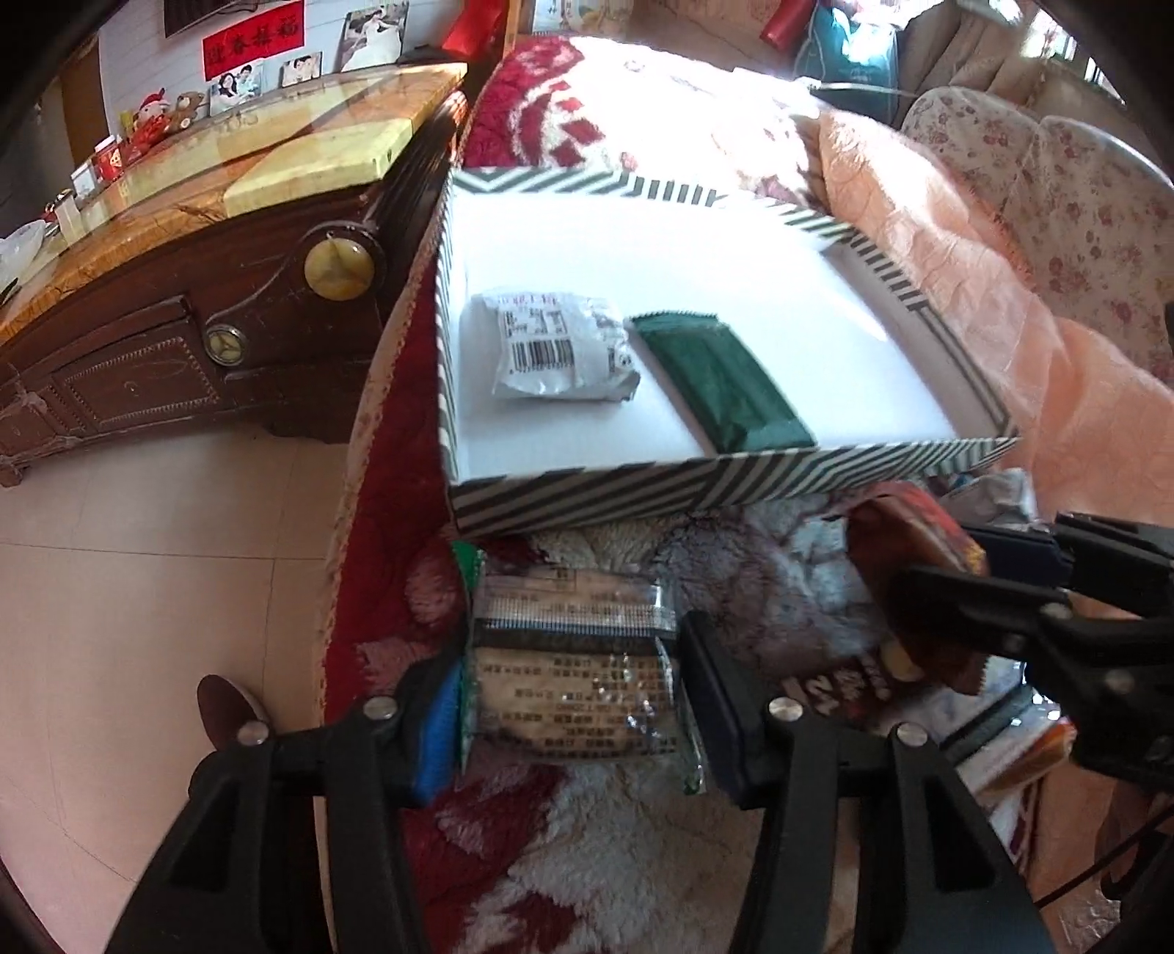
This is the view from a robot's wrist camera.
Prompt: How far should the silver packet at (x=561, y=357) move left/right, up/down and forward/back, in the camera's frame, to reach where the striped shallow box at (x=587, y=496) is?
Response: Right: 9 millimetres, down: 51 millimetres, back: 29 millimetres.

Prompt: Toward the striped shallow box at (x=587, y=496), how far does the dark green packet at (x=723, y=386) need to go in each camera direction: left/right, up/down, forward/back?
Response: Left: 58 millimetres, down: 47 millimetres, back: 50 millimetres.

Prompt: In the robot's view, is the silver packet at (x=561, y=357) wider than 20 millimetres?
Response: Yes.

